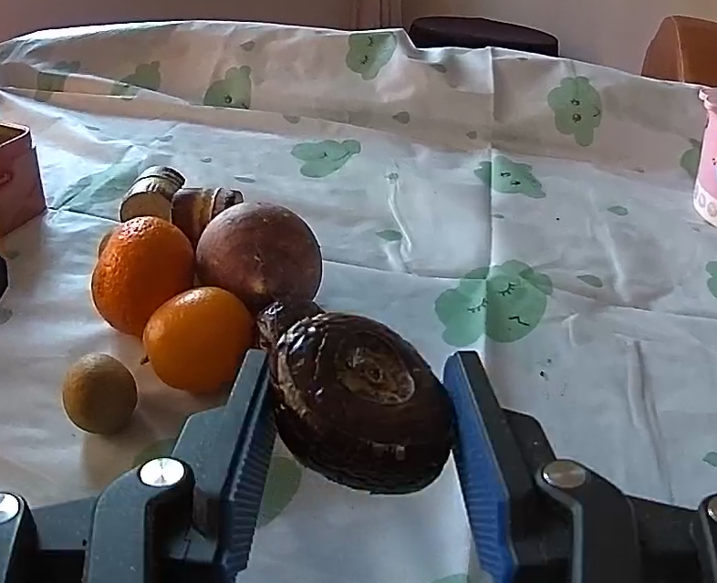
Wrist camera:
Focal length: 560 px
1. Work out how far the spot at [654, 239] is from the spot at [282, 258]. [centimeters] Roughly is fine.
Estimated: 22 centimeters.
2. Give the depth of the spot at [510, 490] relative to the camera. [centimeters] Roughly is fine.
I'd estimate 8 centimeters.
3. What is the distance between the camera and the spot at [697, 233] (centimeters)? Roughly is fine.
The spot at [697, 233] sits about 31 centimeters away.
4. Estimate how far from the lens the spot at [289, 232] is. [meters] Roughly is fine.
Maybe 0.21 meters.
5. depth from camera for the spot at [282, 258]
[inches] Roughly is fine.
I'd estimate 8 inches.
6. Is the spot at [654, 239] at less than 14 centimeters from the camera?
No
